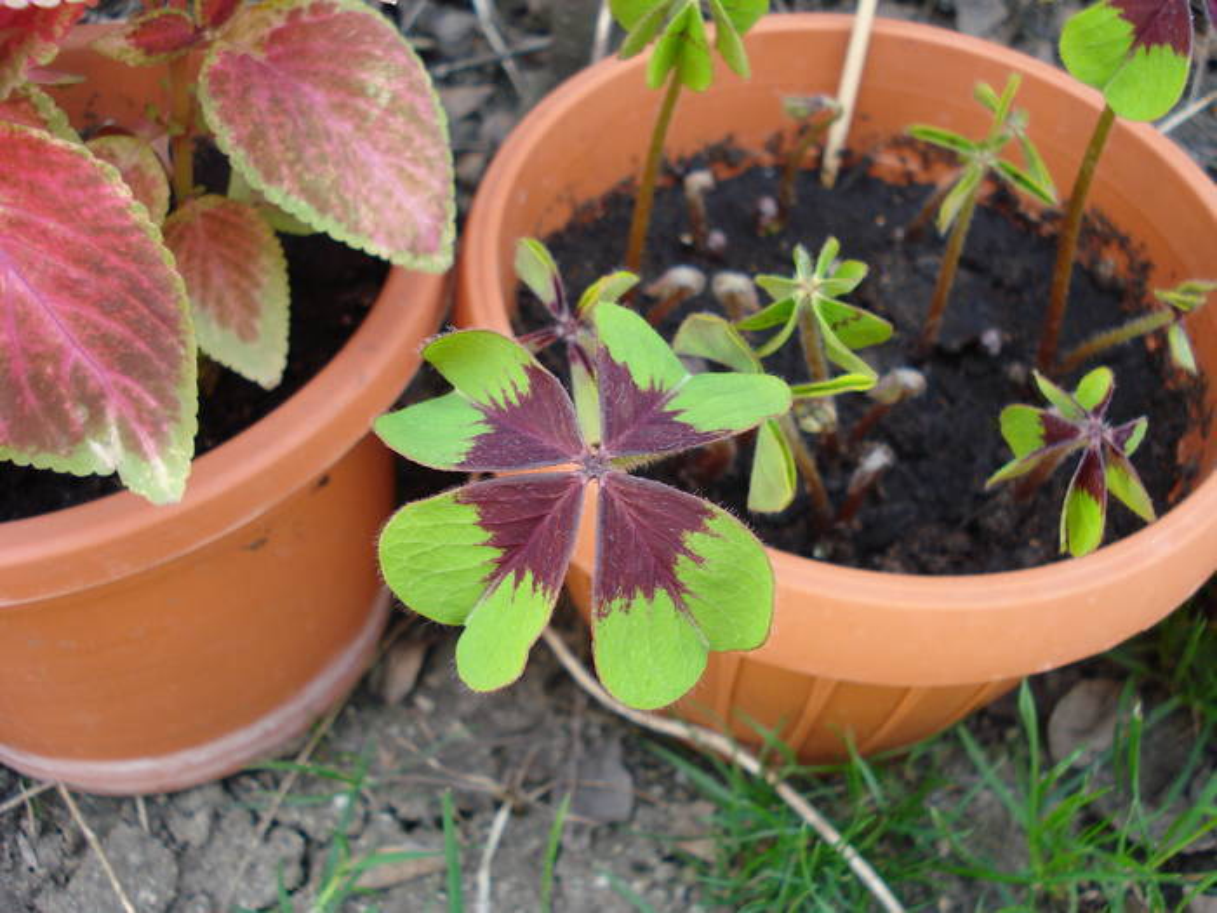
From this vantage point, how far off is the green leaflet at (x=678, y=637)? 15.6 inches
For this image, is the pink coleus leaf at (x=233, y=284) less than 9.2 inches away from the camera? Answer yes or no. no
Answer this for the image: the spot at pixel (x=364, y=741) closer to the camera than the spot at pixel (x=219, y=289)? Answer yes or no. no
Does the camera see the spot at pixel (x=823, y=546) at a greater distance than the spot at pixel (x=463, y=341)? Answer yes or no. yes
